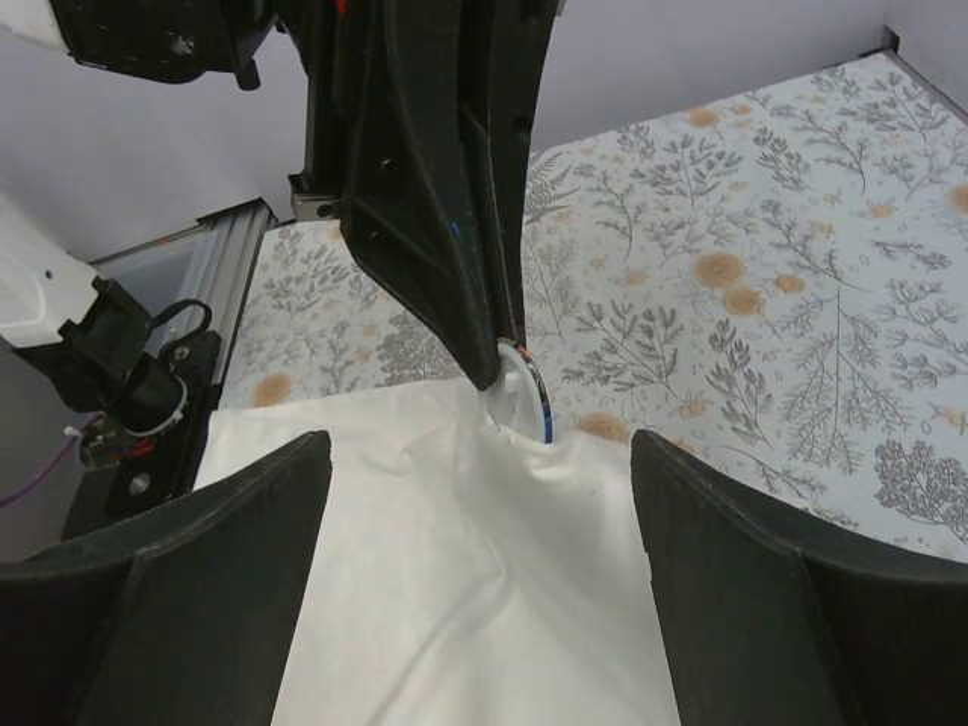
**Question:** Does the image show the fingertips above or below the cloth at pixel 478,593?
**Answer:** Above

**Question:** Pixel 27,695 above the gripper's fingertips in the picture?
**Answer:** No

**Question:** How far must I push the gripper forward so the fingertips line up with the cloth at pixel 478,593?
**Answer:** Approximately 0.051 m

